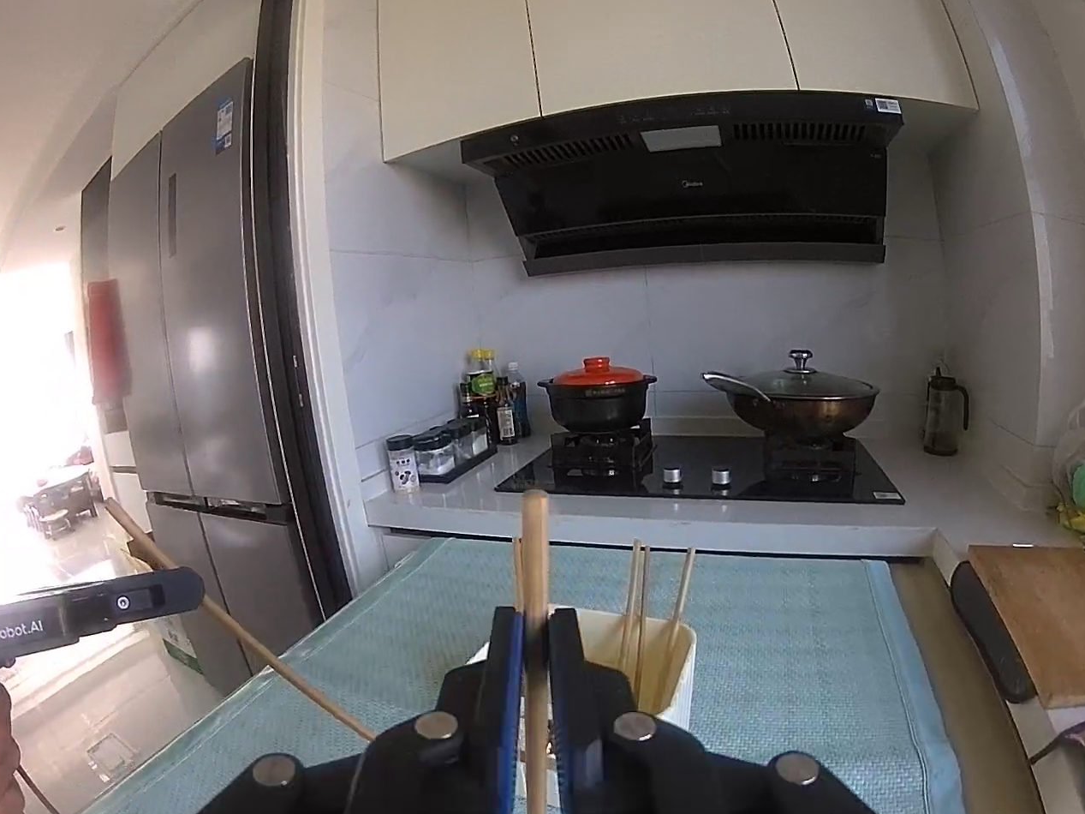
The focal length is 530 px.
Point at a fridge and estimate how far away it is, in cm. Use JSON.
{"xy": [199, 405], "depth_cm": 107.5}
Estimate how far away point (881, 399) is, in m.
1.059
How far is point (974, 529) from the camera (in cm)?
57.2
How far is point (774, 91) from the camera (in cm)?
65.7
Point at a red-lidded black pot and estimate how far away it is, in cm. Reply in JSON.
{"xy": [594, 398], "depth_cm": 100.9}
